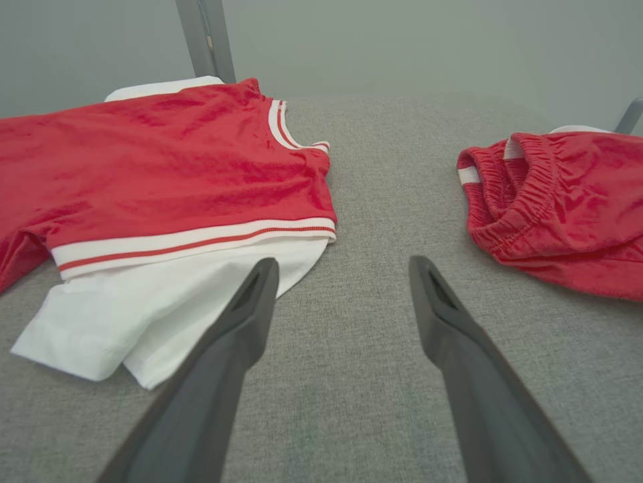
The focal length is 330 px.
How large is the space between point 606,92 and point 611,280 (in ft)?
2.77

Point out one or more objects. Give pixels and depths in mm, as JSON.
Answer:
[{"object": "garment", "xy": [104, 162], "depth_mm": 263}]

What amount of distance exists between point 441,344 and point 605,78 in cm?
96.5

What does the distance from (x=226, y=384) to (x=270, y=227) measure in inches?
5.68

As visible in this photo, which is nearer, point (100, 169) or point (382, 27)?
point (100, 169)

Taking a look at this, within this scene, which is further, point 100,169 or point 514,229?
point 100,169

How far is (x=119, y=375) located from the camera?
0.514 ft

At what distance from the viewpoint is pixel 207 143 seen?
0.921ft

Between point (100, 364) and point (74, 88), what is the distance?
715 millimetres

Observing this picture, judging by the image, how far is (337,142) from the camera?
0.994 ft

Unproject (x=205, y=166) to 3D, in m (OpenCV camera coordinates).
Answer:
(-0.089, -0.057, 0.255)

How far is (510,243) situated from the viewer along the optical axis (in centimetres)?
18.4

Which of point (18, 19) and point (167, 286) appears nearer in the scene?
point (167, 286)

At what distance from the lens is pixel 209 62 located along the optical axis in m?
0.63

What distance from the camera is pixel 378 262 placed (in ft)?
0.66

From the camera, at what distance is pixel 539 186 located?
181 millimetres

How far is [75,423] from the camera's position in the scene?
14.4 centimetres

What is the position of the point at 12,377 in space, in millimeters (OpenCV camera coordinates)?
(-148, 65, 155)
